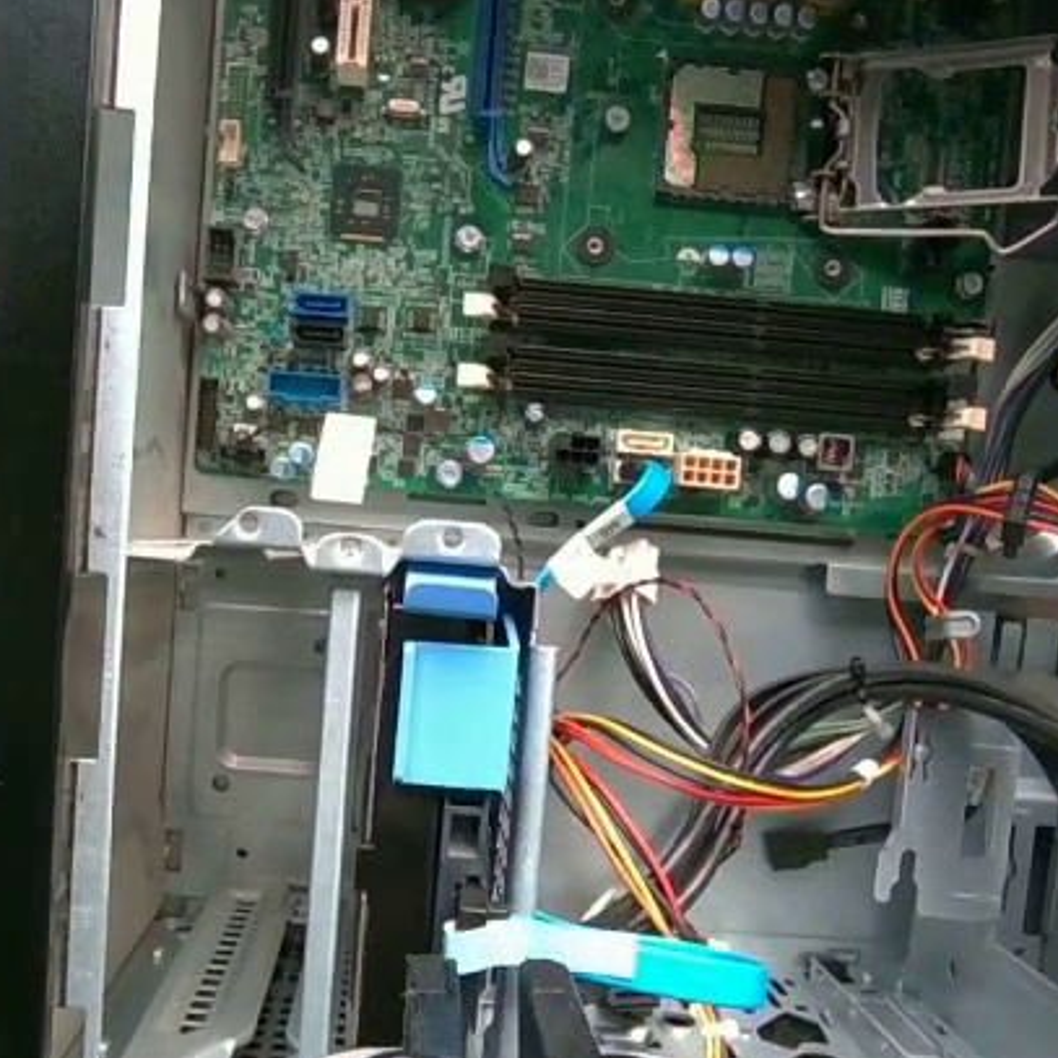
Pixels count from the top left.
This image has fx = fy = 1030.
Q: need width of the small square chip located at (362, 188)
Round it. Tell me briefly.
A: The small square chip located at (362, 188): about 2 centimeters.
Q: From this vantage point, how far off is the green motherboard? Round it. Tell me briefly.
A: 32 centimeters from the camera.
